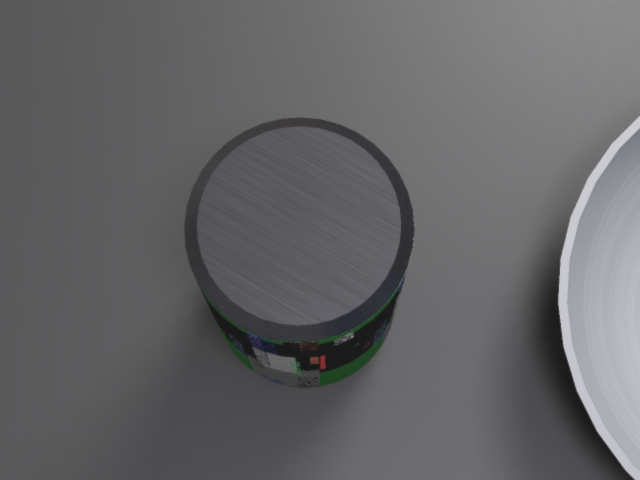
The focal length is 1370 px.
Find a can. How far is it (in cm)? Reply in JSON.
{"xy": [300, 248], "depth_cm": 38.6}
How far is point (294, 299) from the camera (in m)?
0.383
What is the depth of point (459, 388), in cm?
49.9
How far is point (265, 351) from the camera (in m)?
0.416
